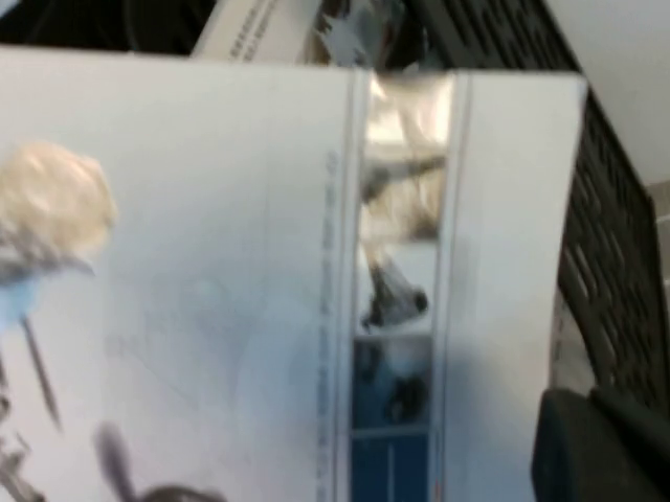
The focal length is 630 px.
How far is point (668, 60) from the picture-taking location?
0.39 m

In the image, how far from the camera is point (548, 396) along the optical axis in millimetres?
114

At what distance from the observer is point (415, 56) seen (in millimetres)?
246

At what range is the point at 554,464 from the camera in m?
0.11

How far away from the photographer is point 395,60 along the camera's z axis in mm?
242

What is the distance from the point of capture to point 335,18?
0.23 m

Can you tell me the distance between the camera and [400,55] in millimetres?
243

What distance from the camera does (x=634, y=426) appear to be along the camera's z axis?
98 mm

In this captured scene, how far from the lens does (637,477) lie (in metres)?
0.08

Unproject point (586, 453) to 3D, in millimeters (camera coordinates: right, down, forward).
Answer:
(36, 27, 91)
